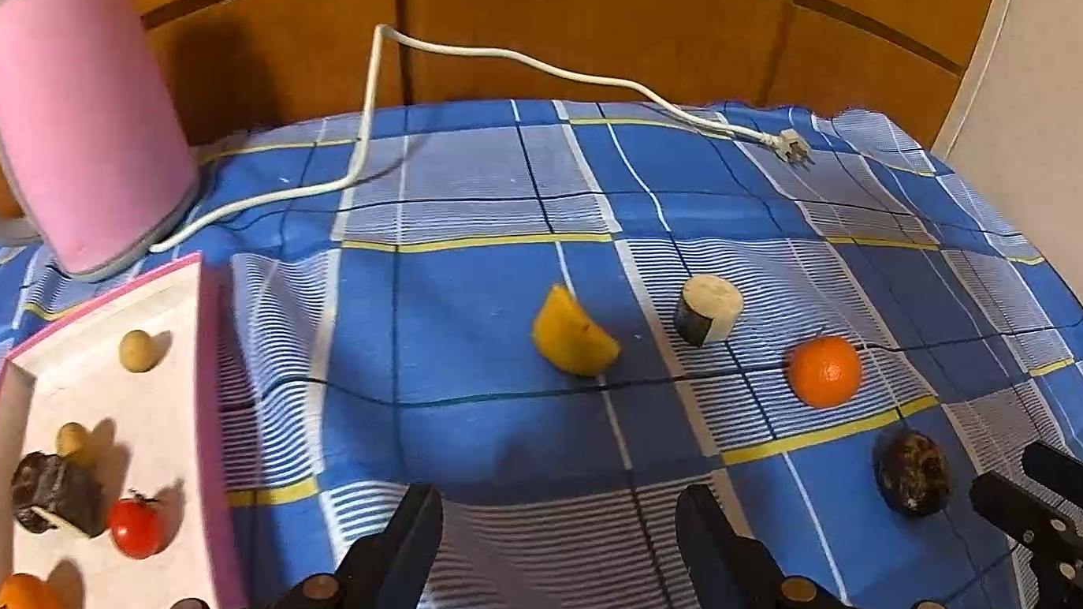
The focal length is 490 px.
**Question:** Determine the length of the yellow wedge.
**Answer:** 4.0 centimeters

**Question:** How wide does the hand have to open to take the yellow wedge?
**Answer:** 2.8 centimeters

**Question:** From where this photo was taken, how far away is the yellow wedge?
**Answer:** 21.6 centimeters

